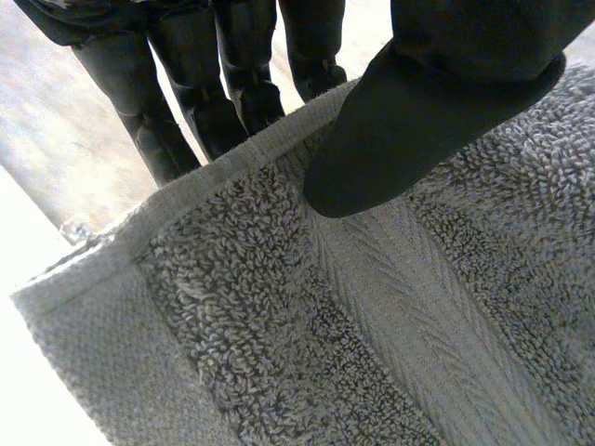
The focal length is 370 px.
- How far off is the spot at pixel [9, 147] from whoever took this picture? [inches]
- 28.6in
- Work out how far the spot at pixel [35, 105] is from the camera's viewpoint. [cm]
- 75.1cm
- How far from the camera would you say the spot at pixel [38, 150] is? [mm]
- 730mm
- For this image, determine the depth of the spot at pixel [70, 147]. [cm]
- 74.0cm
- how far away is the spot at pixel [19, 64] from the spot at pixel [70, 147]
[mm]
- 225mm
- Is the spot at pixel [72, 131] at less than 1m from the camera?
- yes
